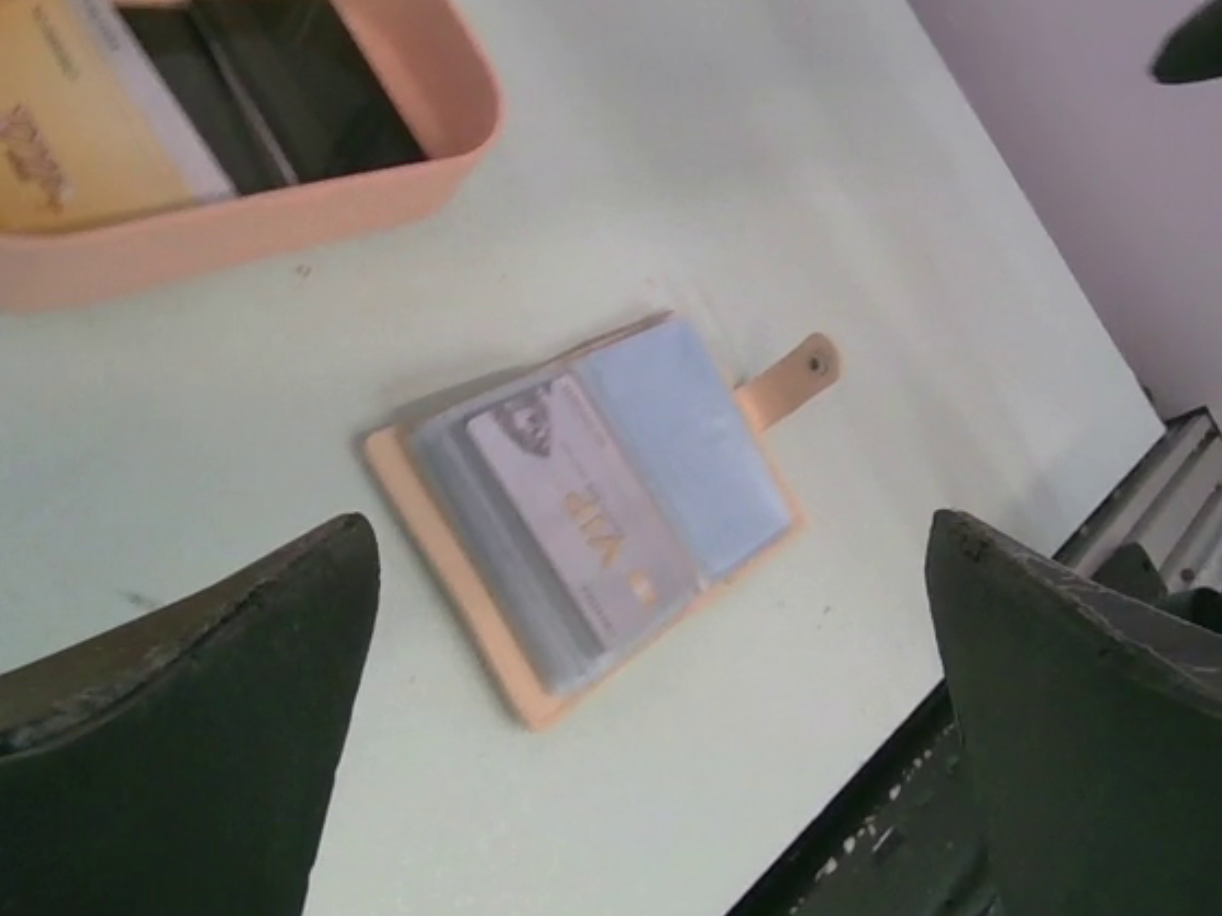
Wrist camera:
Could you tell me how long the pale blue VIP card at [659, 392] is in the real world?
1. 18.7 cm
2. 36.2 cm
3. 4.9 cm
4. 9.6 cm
4
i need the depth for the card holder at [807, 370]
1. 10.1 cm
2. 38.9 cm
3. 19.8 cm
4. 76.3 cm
2
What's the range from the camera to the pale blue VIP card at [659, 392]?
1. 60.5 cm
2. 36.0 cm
2
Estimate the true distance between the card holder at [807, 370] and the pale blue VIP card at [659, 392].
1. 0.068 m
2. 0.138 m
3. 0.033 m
1
